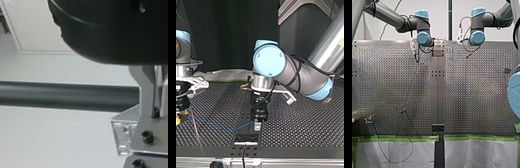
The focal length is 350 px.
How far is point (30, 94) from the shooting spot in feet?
1.354

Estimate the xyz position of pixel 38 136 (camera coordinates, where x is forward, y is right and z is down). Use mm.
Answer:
(1351, -171, 200)

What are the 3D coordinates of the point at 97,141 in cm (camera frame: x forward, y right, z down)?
(125.7, 4.9, 20.7)

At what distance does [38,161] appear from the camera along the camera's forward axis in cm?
124.7

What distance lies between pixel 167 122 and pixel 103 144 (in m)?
0.972

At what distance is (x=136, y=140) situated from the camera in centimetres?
27.3

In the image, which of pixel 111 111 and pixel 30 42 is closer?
pixel 111 111

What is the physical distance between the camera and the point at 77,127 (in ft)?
4.413

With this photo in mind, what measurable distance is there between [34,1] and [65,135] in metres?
0.689

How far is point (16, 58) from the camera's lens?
1.855 meters

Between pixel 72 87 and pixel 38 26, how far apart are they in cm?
140.1

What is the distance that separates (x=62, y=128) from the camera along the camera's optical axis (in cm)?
135.6

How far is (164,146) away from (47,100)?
17.9 cm

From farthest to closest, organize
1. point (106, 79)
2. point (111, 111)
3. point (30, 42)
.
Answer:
point (30, 42), point (106, 79), point (111, 111)

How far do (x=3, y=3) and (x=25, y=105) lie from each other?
1.421m

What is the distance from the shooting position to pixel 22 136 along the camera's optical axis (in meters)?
1.373

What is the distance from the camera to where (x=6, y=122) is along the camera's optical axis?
1.470m

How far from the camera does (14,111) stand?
152.0cm

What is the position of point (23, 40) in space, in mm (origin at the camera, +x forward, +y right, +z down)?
(1840, -305, -221)

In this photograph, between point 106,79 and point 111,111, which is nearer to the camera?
point 111,111

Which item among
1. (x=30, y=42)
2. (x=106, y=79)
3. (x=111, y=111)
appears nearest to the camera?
(x=111, y=111)

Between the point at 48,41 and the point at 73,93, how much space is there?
1.419 m
